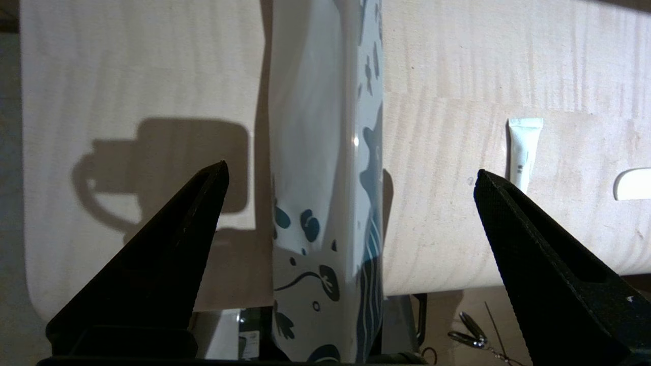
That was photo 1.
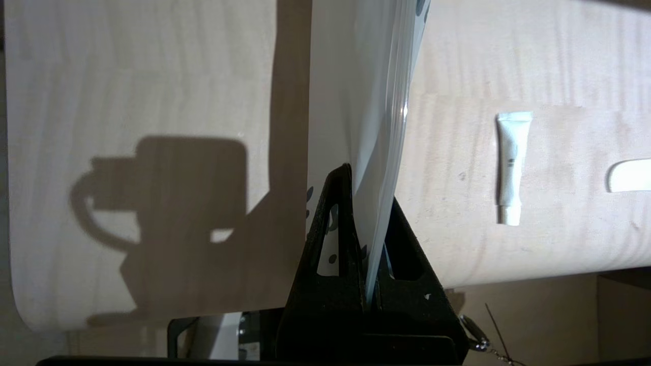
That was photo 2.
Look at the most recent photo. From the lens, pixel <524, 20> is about 21.9 centimeters away.
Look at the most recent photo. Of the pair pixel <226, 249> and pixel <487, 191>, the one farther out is pixel <487, 191>.
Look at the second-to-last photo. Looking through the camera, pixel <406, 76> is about 18.7 centimeters away.
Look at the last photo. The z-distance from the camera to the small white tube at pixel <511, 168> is 21.2 centimeters.
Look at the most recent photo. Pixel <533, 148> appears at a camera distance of 22.5 centimeters.
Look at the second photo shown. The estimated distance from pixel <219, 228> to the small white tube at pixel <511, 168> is 18.2 centimeters.
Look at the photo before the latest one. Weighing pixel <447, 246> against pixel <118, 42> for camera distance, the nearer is pixel <118, 42>.
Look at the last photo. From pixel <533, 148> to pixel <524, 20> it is 8.6 centimeters.
